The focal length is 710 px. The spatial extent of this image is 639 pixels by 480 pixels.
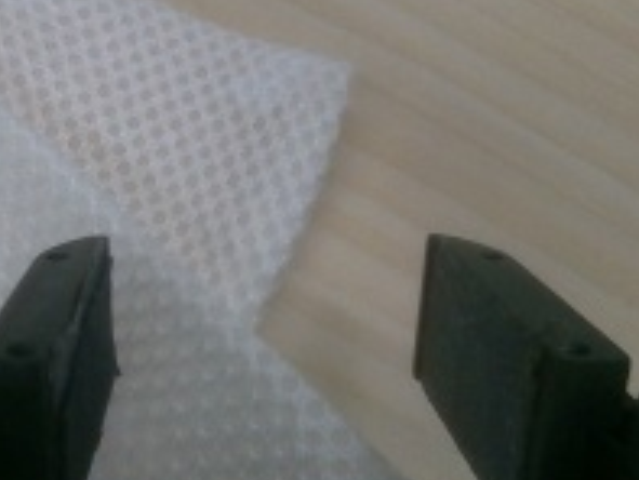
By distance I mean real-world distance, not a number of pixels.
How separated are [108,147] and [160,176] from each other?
0.013 metres

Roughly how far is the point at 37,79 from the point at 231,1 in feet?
0.159

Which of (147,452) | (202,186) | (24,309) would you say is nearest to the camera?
(24,309)

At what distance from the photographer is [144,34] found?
0.502ft

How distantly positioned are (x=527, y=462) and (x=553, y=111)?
0.114 meters

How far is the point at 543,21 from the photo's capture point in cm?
17.8

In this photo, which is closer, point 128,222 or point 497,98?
point 128,222

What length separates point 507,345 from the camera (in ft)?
0.273

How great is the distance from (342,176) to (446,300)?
0.217 ft

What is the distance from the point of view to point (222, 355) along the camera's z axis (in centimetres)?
11.9

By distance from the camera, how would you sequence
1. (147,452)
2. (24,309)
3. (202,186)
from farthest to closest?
(202,186)
(147,452)
(24,309)

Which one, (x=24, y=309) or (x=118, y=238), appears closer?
(x=24, y=309)

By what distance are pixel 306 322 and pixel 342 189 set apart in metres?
0.031

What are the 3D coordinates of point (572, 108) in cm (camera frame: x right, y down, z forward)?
(5.7, -3.1, 17.5)

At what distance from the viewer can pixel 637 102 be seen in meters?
0.179

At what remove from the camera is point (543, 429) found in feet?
0.254

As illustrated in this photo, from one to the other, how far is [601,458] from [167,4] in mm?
128

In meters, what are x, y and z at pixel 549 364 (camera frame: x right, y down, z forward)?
(0.023, 0.013, 0.076)

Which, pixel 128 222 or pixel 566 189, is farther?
pixel 566 189

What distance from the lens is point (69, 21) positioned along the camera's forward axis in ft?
0.489

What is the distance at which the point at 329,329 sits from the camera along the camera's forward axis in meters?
0.154

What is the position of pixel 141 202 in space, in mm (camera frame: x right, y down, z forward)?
(-38, -8, 144)

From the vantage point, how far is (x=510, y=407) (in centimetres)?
8.2
